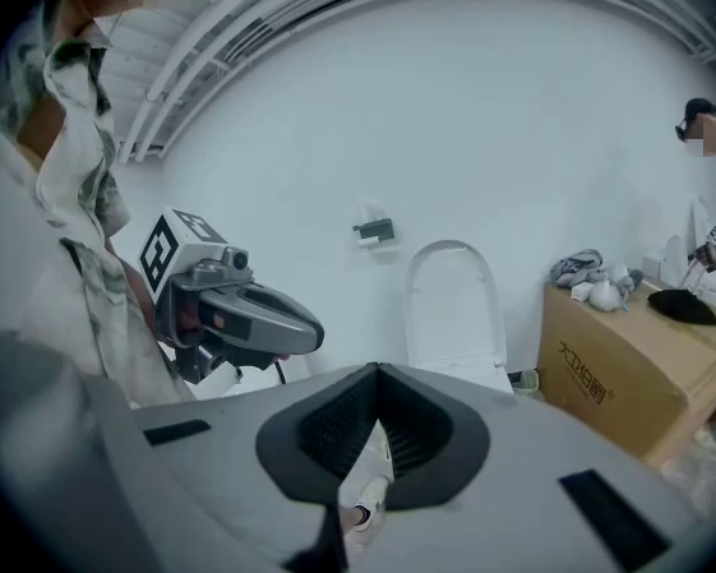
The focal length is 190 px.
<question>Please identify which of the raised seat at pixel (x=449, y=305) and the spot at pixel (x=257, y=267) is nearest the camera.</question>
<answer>The raised seat at pixel (x=449, y=305)</answer>
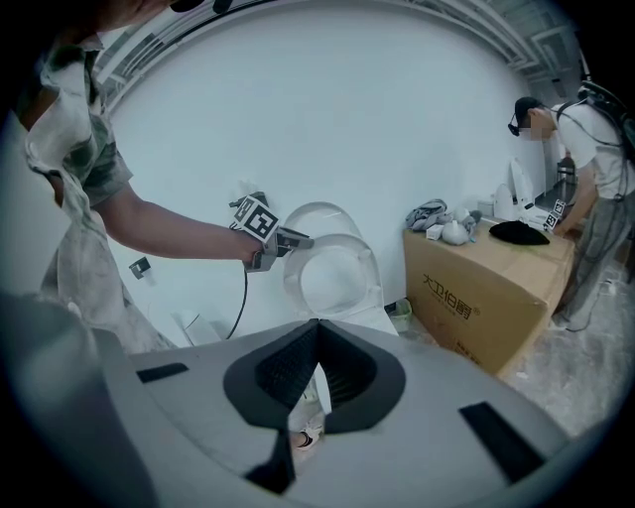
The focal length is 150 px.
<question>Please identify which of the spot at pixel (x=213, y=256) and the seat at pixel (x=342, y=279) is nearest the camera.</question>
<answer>The spot at pixel (x=213, y=256)</answer>
